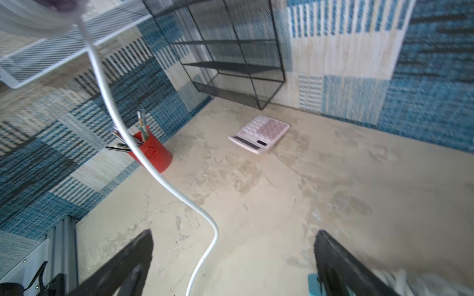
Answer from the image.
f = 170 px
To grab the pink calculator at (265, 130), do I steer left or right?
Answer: Should be right.
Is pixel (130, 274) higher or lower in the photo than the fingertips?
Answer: In the photo, pixel (130, 274) appears lower than the fingertips.
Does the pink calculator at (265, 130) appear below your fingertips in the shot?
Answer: No.
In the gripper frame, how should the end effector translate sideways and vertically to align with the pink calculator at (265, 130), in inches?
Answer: The gripper should go 3.4 in to the right and 3.5 in down.
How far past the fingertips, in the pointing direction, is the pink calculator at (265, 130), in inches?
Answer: Still 15.5 in.
